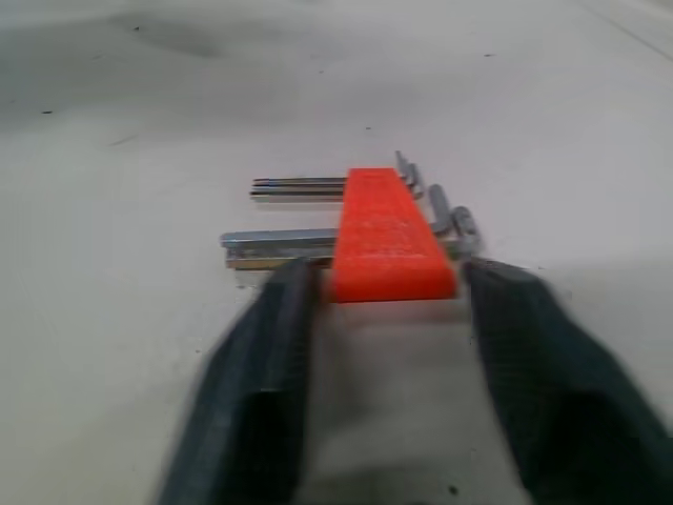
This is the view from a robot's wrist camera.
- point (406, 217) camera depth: 10.9 cm.
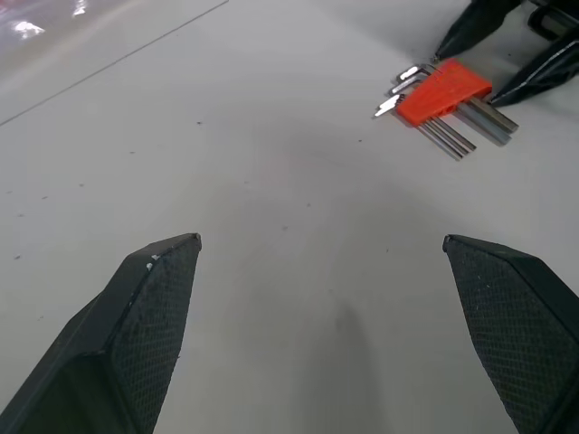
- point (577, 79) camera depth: 19.3 cm.
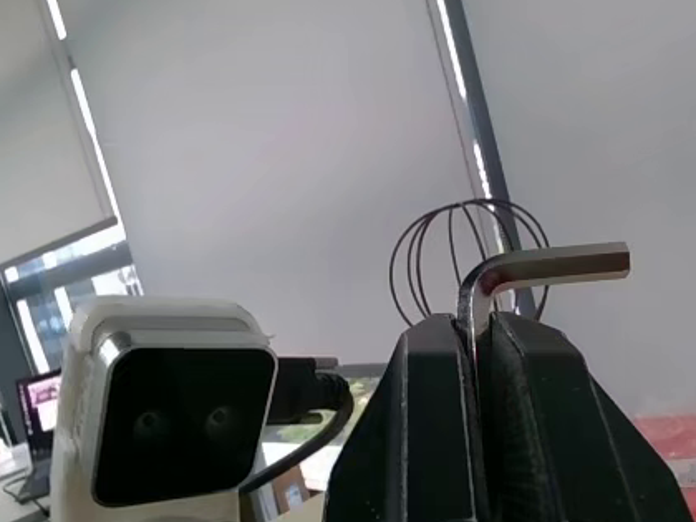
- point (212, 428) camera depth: 15.6 cm.
